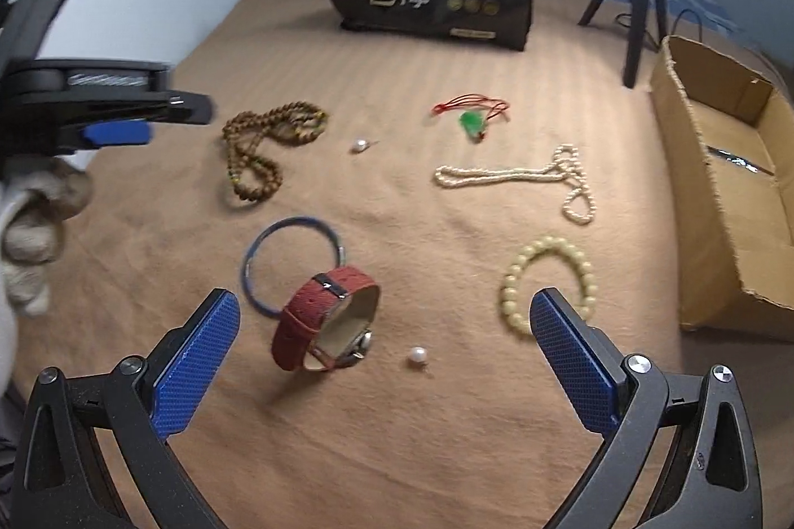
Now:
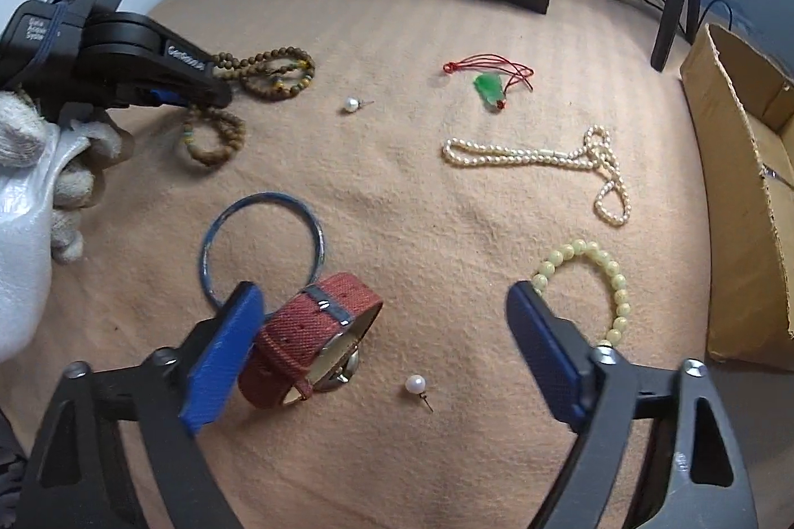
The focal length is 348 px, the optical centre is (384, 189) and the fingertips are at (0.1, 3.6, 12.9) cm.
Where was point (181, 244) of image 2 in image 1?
[226, 260]
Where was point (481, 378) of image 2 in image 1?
[470, 348]
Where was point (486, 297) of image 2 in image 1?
[472, 285]
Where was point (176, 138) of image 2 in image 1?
[220, 180]
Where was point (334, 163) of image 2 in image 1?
[348, 191]
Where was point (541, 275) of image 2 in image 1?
[515, 266]
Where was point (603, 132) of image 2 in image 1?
[571, 149]
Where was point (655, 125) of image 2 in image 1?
[621, 136]
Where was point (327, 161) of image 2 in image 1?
[342, 190]
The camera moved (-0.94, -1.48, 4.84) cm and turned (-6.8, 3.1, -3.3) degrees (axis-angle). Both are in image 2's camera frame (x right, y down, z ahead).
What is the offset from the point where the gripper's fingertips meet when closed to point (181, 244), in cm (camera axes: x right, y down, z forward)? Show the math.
In image 1: (226, 260)
Lens distortion: large, but it has little effect on this depth
With the camera's turn undone = (226, 260) rotated by (6.8, -3.1, 3.3) degrees = (203, 209)
Disparity in y = 209 − 244 = -35 px
Pixels from centre = 209 − 189 = 20 px
Depth = (focal length × move down − pixels from centre × move ahead) / disparity = (348 × (-1.48) − 20 × 4.84) / (-35) = (-515.04 − 96.8) / (-35) = -611.84 / (-35) = 17.5 cm
Right of the camera ≈ -11.8 cm
Down from the camera ≈ 3.2 cm
From the fingertips = (right, down, depth) − fingertips = (-11.8, 3.2, 17.5) − (0.1, 3.6, 12.9) = (-11.9, -0.4, 4.6) cm
Is that point where the fingertips would close? no
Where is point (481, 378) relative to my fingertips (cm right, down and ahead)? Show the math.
In image 1: (470, 348)
Lens distortion: too large to triangulate
Depth by eye ≈ 12.8 cm
Right of the camera ≈ 4.1 cm
Down from the camera ≈ 8.0 cm
From the fingertips = (right, down, depth) − fingertips = (4.1, 8.0, 12.8) − (0.1, 3.6, 12.9) = (4.0, 4.4, -0.1) cm
Is that point where the fingertips would close? no
